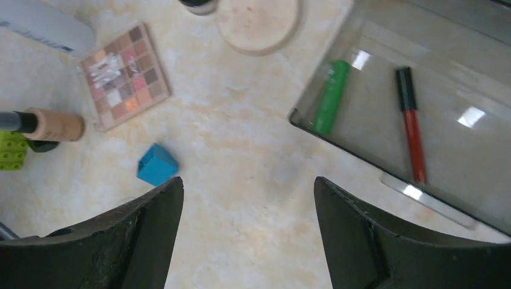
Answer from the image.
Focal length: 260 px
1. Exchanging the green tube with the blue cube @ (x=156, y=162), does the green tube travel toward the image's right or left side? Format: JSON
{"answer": "left"}
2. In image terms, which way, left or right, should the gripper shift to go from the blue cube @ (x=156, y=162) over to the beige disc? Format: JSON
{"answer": "right"}
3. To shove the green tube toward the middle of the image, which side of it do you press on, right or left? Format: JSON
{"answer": "right"}
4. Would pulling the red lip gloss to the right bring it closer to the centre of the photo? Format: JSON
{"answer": "no"}
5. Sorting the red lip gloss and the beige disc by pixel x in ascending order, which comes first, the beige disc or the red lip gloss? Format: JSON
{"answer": "the beige disc"}
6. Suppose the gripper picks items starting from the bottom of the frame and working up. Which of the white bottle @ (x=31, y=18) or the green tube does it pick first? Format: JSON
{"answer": "the green tube"}
